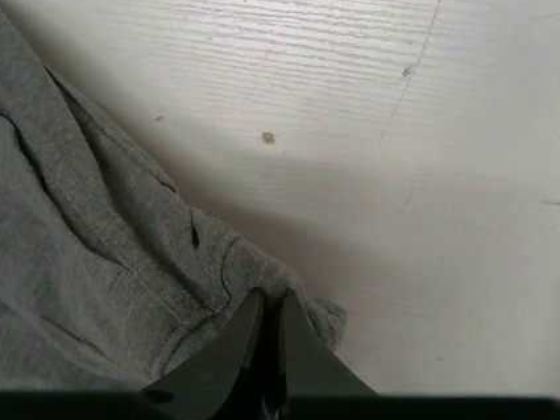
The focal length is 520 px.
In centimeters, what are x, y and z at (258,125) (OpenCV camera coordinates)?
(-1.0, -4.2, 26.0)

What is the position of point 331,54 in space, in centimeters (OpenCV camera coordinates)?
(2.5, -7.4, 25.0)

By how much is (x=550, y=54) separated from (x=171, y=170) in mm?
191

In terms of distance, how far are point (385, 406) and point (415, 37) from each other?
0.783 feet

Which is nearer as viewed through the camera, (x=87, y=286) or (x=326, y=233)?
(x=87, y=286)

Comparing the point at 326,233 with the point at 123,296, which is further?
the point at 326,233

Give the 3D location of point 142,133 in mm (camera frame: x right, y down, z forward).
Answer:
(-69, -38, 267)

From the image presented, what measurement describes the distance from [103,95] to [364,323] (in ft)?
0.587

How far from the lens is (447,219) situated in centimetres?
25.8

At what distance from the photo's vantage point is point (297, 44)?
0.822 feet

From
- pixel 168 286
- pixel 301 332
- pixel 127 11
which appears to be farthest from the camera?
pixel 127 11

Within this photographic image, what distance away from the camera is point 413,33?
0.244 metres

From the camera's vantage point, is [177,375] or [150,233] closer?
[177,375]

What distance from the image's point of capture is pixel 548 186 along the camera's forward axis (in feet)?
0.820

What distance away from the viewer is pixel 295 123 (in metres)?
0.258

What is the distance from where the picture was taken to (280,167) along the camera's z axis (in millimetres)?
263

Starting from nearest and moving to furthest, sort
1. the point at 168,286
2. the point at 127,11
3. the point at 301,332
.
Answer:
the point at 301,332
the point at 168,286
the point at 127,11

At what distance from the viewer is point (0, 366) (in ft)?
0.917

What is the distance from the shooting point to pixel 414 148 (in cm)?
25.4

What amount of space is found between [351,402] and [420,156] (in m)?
0.234

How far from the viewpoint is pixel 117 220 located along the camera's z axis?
244 millimetres

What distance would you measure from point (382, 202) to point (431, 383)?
0.346 ft

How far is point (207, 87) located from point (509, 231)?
167mm
